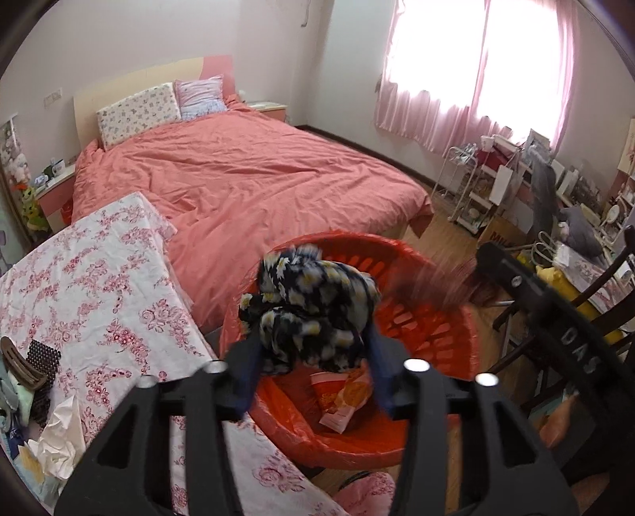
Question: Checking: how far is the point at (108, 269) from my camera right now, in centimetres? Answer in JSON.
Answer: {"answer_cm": 22.3}

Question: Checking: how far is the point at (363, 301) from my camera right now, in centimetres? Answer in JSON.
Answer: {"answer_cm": 10.5}

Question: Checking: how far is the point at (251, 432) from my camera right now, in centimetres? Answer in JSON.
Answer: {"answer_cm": 14.5}

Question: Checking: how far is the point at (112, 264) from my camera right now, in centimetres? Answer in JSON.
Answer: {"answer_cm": 22.9}

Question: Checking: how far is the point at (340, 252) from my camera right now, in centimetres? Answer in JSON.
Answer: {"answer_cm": 33.4}

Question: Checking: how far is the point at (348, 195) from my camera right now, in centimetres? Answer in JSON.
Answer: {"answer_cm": 87.0}

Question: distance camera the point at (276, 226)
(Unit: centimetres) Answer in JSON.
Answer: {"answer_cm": 68.9}

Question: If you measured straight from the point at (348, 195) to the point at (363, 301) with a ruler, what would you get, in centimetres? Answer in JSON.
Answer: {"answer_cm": 81.1}

